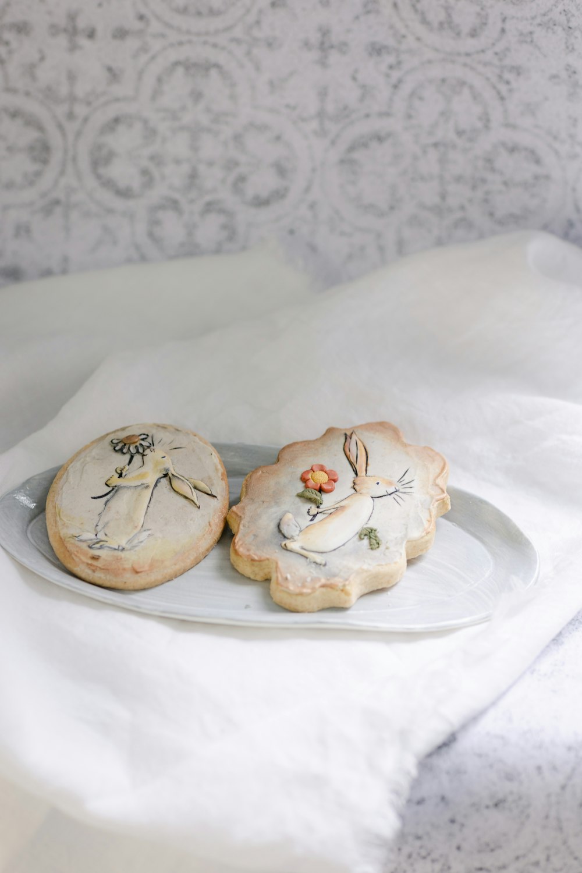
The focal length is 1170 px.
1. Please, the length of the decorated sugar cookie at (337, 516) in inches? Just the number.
3.6
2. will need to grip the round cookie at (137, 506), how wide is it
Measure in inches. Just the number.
2.9
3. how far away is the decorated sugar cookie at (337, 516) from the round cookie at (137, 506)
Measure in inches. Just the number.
3.0
